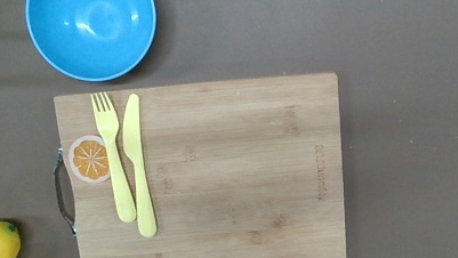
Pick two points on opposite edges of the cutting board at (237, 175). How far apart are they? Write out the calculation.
Real size: about 32.3 cm
Edge pixels: (72, 189), (341, 167)
Size in pixels = sqrt((341 - 72)^2 + (189 - 167)^2) = 270 px
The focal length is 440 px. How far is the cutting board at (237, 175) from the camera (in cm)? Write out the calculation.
Distance from the camera = focal length * real size / size in pixels = 440 * 32.3 / 270 = 52.6 cm
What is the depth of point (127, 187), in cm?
52.6
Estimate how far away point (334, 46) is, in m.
0.52
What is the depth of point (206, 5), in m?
0.51
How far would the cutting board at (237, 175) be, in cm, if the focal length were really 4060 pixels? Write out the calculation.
Distance from the camera = focal length * real size / size in pixels = 4060 * 32.3 / 270 = 485.7 cm
